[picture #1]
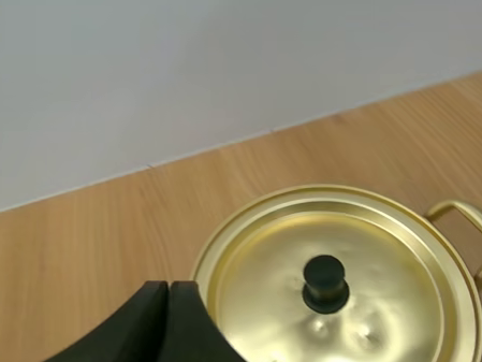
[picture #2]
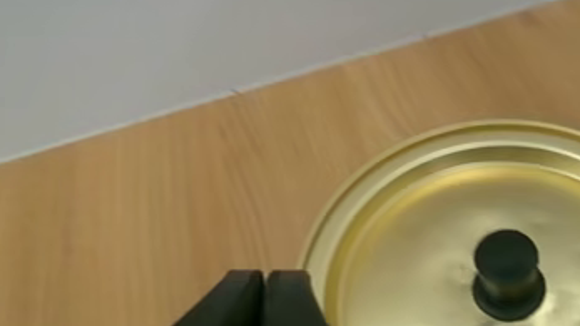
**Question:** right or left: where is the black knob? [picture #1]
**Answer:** right

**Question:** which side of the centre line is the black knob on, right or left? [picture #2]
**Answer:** right

